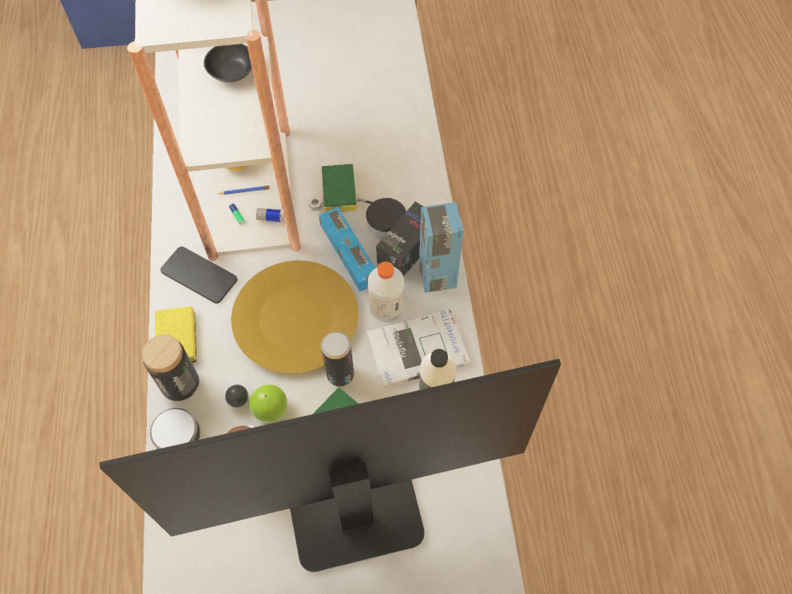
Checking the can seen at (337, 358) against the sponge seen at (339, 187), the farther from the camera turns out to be the sponge.
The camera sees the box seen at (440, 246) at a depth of 1.53 m.
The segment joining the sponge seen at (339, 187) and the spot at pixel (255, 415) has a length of 0.53 m.
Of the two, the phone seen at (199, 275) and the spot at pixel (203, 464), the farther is the phone seen at (199, 275).
